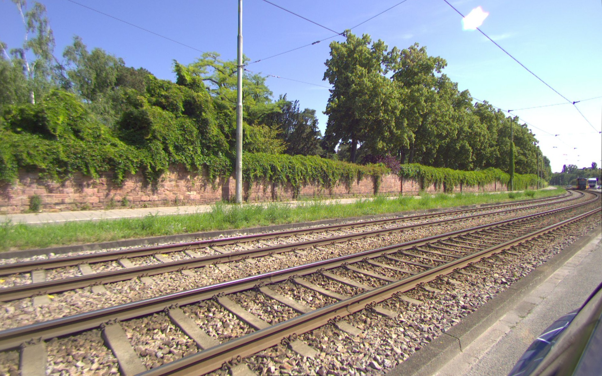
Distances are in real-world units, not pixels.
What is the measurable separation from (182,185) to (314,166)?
27.7 feet

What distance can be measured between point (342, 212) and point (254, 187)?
6.45m

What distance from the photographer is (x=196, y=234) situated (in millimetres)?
7934

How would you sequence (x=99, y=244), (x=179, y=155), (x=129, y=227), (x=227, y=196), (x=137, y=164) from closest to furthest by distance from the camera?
(x=99, y=244)
(x=129, y=227)
(x=137, y=164)
(x=179, y=155)
(x=227, y=196)

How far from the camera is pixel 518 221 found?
12.4 m

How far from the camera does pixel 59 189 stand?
11.2 metres

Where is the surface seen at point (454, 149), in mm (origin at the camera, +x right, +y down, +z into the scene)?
(22658, -4871, 44830)

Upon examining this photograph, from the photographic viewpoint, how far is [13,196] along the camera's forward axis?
1031 centimetres

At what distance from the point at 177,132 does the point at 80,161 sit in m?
3.78

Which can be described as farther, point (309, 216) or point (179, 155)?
point (179, 155)

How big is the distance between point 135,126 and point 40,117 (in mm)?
2983

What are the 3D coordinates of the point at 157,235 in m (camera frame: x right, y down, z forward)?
(-3.30, 1.17, 7.35)

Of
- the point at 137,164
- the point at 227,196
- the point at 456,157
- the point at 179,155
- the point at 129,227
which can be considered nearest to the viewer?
the point at 129,227

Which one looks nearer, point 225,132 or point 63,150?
point 63,150

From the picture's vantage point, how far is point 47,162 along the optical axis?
10736mm

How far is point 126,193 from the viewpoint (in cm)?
1268

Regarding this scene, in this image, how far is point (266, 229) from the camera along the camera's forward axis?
9.32 meters

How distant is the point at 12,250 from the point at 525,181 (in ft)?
244

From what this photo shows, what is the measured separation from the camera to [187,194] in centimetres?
1441

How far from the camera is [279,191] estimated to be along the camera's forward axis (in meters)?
18.3

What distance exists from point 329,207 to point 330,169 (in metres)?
8.06

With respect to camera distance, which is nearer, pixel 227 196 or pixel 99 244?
pixel 99 244

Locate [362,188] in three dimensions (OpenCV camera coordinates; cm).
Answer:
(509, 30, 2399)
